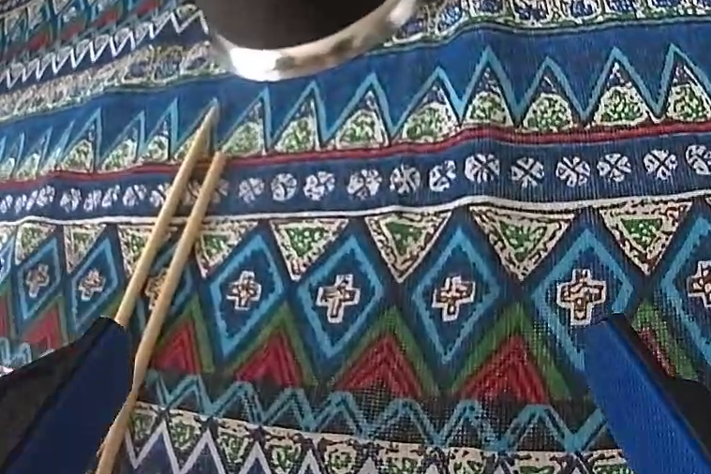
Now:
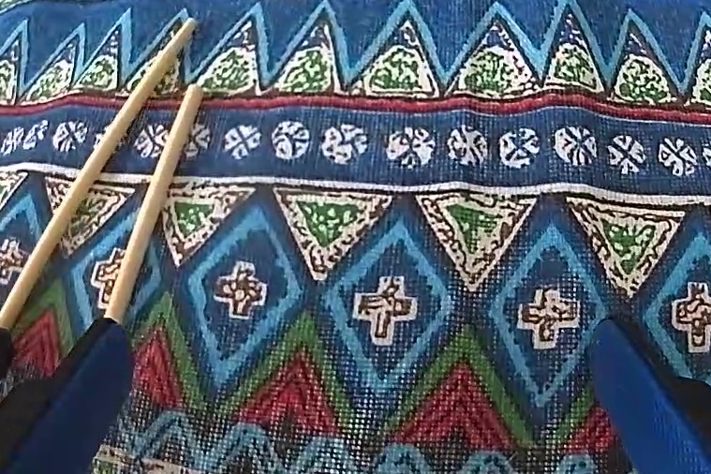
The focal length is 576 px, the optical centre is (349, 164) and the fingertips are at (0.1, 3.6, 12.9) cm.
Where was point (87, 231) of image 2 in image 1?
[145, 259]
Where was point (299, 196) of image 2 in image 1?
[286, 224]
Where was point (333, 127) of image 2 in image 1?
[312, 175]
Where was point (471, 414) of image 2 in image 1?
[393, 370]
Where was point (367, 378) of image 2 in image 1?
[323, 346]
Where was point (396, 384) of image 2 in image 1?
[342, 348]
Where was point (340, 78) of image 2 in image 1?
[320, 139]
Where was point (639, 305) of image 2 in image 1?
[528, 286]
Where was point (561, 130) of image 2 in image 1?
[470, 158]
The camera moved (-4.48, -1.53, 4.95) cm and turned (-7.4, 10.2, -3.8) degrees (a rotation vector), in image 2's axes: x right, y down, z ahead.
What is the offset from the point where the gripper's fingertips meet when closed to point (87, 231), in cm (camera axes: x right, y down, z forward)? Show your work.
In image 1: (145, 259)
Lens distortion: significant, but it mostly cancels in the depth
Without the rotation = (145, 259) rotated by (7.4, -10.2, 3.8) degrees = (20, 170)
Disparity in x = 20 − 87 = -67 px
Pixels from centre = 20 − 349 = -329 px
Depth = (focal length × move right − pixels from centre × move ahead) / disparity = (576 × (-4.48) − (-329) × 4.95) / (-67) = (-2580.48 − (-1628.55)) / (-67) = -951.93 / (-67) = 14.2 cm
Right of the camera ≈ -7.0 cm
Down from the camera ≈ 1.8 cm
From the fingertips = (right, down, depth) − fingertips = (-7.0, 1.8, 14.2) − (0.1, 3.6, 12.9) = (-7.1, -1.8, 1.3) cm
Would closing now pinch that exact spot? no
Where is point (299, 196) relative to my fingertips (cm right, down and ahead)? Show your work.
In image 1: (286, 224)
Lens distortion: small
Without the rotation = (286, 224) rotated by (7.4, -10.2, 3.8) degrees = (178, 142)
Disparity in x = 178 − 299 = -121 px
Pixels from centre = 178 − 349 = -171 px
Depth = (focal length × move right − pixels from centre × move ahead) / disparity = (576 × (-4.48) − (-171) × 4.95) / (-121) = (-2580.48 − (-846.45)) / (-121) = -1734.03 / (-121) = 14.3 cm
Right of the camera = (x − centre x) × depth / focal length = (299 − 349) × 14.3 / 576 = -1.2 cm
Down from the camera = (y − centre y) × depth / focal length = (196 − 164) × 14.3 / 576 = 0.8 cm
From the fingertips = (right, down, depth) − fingertips = (-1.2, 0.8, 14.3) − (0.1, 3.6, 12.9) = (-1.3, -2.8, 1.4) cm
Would closing now pinch that exact spot? no
